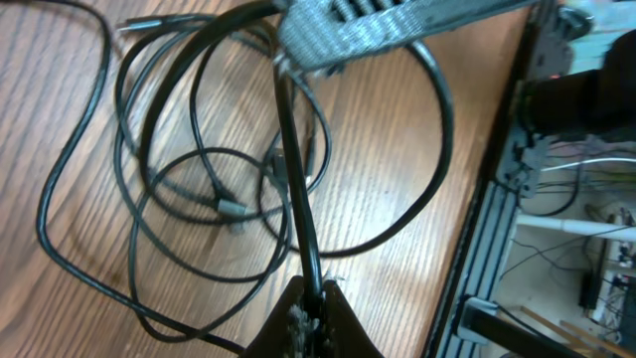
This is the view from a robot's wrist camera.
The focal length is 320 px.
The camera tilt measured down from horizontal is 67 deg.
